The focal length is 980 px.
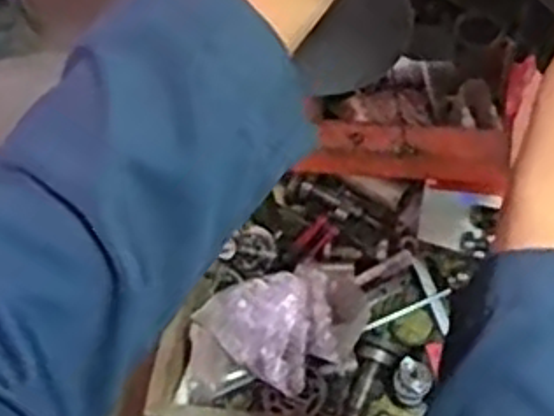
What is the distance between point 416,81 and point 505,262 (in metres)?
0.711

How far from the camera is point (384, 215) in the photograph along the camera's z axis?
1043 millimetres

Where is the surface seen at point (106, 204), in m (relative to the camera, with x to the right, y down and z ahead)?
(-0.061, -0.001, 0.363)

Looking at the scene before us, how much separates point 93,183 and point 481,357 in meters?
0.150

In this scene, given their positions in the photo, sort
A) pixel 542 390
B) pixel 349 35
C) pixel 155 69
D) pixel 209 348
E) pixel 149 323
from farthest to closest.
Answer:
pixel 209 348 → pixel 349 35 → pixel 149 323 → pixel 155 69 → pixel 542 390

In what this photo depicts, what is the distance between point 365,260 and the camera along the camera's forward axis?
100.6 cm

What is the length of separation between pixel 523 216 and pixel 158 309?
14.7 centimetres

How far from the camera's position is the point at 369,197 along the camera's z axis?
1.075m

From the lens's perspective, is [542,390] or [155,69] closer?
[542,390]

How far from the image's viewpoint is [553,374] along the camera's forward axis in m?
0.313

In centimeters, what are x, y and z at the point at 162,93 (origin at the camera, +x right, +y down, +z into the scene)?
(-4.0, -4.0, 35.1)

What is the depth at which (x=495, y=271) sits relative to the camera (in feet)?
1.097

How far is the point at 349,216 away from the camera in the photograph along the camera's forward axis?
1055 mm

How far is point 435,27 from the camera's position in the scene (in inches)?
26.32

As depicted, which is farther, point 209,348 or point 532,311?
point 209,348

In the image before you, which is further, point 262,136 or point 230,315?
point 230,315

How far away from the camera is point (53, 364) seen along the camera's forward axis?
386 millimetres

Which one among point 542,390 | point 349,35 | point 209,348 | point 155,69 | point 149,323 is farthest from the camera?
point 209,348

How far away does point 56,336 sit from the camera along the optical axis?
38.4cm

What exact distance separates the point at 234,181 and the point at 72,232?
6.2 cm

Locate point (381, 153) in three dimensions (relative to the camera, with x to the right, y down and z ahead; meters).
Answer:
(0.099, -0.051, 0.924)

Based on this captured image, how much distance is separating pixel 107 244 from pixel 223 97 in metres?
0.070
